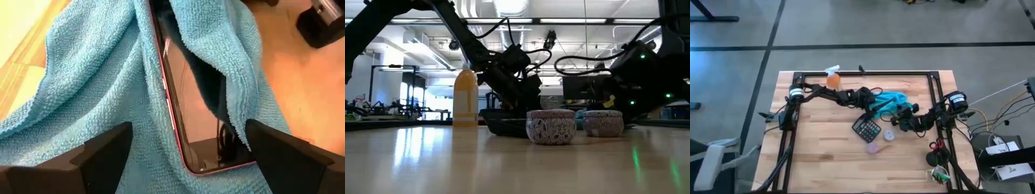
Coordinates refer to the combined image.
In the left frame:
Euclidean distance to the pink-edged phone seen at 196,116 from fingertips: 0.9 centimeters.
